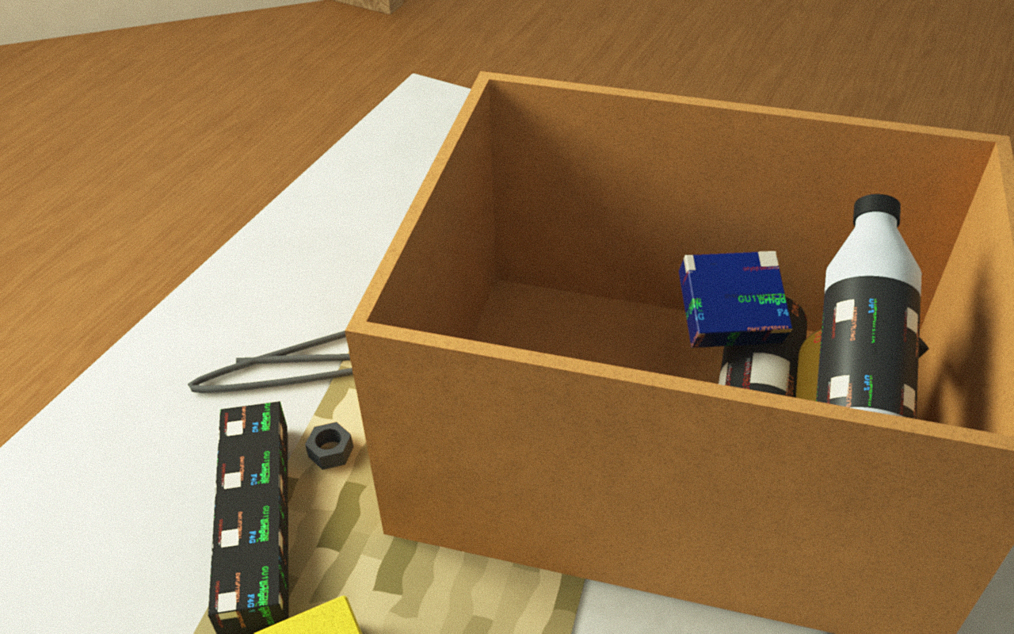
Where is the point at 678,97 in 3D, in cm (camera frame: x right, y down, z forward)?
(13.3, -17.0, 75.4)

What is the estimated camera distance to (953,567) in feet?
1.936

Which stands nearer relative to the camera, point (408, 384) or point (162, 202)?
point (408, 384)

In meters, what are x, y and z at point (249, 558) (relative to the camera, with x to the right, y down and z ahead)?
(-0.180, 0.169, 0.683)

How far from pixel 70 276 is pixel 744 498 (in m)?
1.893

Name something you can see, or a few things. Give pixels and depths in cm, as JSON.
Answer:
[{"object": "bottle", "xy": [871, 316], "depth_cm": 60.1}]

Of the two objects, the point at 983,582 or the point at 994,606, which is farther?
the point at 994,606

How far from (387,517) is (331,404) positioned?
0.145 metres

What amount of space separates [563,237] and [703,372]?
0.171m

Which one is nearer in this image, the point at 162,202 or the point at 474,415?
the point at 474,415

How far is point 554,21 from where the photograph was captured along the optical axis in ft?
9.501

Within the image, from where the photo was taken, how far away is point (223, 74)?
2713mm

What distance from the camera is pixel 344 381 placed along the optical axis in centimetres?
84.5

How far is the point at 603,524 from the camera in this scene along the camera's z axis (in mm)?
652

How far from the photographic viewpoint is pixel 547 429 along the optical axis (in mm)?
597

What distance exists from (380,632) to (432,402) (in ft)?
0.611

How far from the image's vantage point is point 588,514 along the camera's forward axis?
25.56 inches

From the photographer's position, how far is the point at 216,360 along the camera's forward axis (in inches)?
34.17
